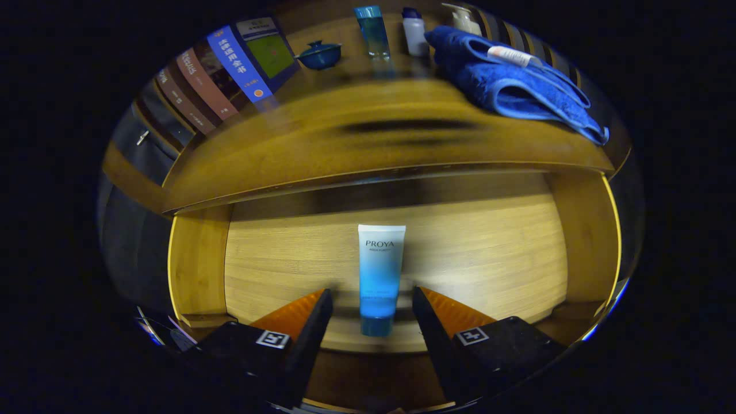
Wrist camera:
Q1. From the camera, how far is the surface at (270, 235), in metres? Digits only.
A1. 0.210

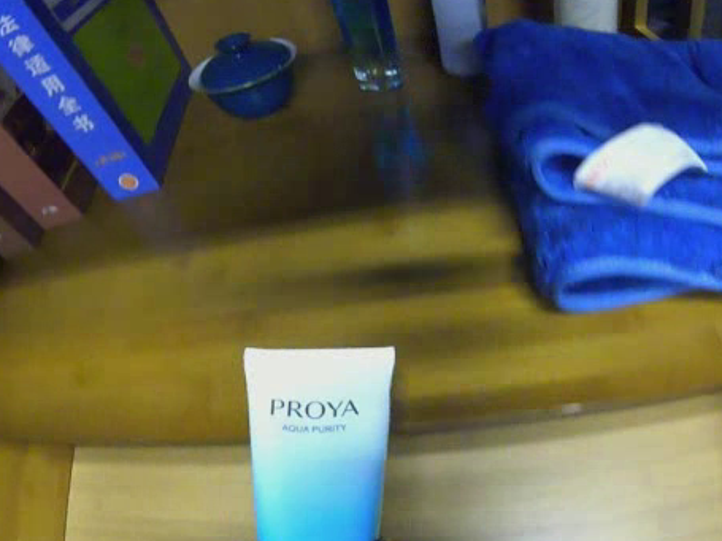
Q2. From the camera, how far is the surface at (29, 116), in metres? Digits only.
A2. 0.273

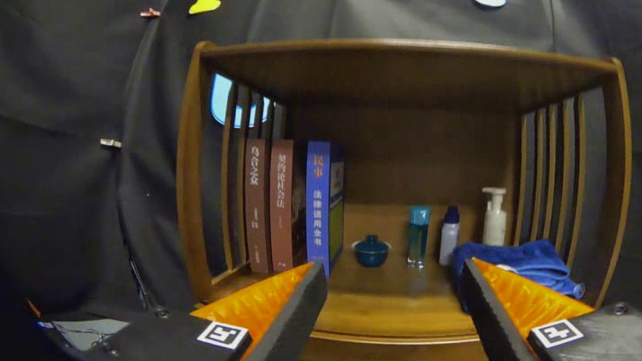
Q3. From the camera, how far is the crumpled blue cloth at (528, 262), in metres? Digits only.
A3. 0.329

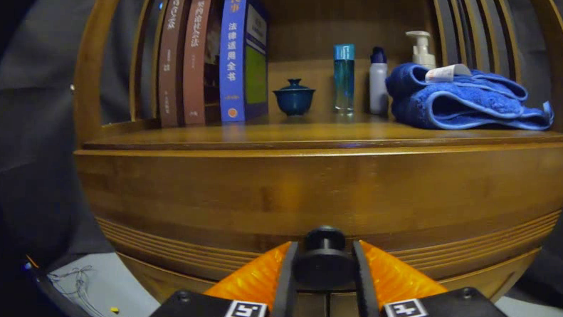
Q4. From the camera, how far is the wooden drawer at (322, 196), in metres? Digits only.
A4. 0.137

